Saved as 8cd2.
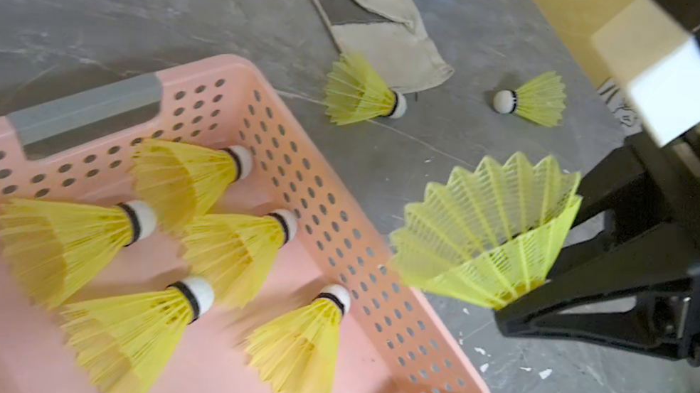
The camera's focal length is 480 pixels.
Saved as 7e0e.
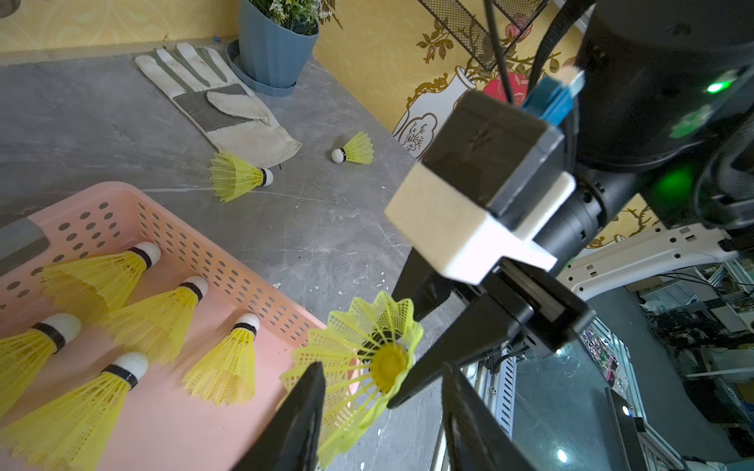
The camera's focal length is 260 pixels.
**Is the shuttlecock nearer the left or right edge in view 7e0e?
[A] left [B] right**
A

